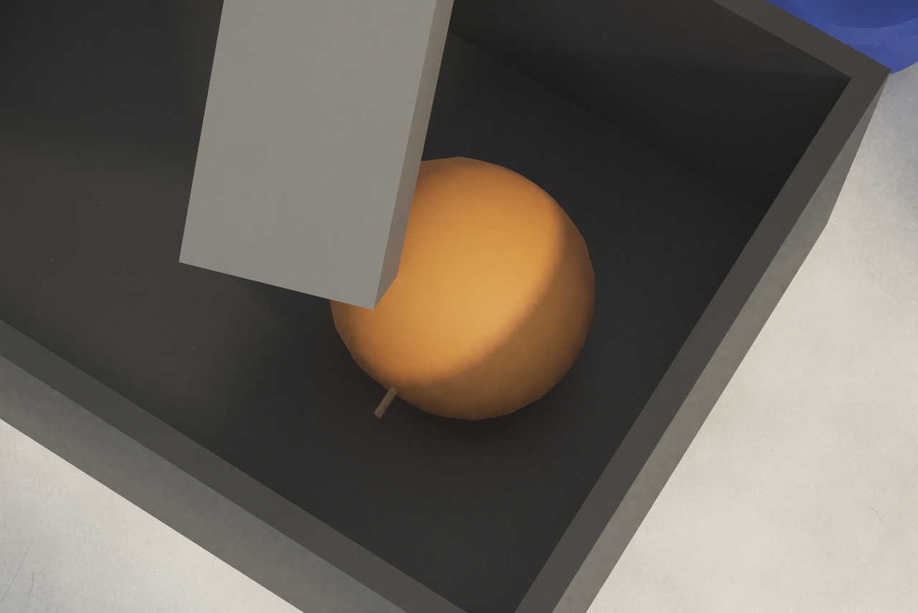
Where along the depth axis is the point at [525, 400], counting from the camera, in inches?
=> 25.6 in.
If I'm looking through this camera, how far away is the point at [628, 269], in inches?
=> 27.9 in from the camera.
Is the point at [249, 40] less than 30 in out from the lens?
=> Yes.
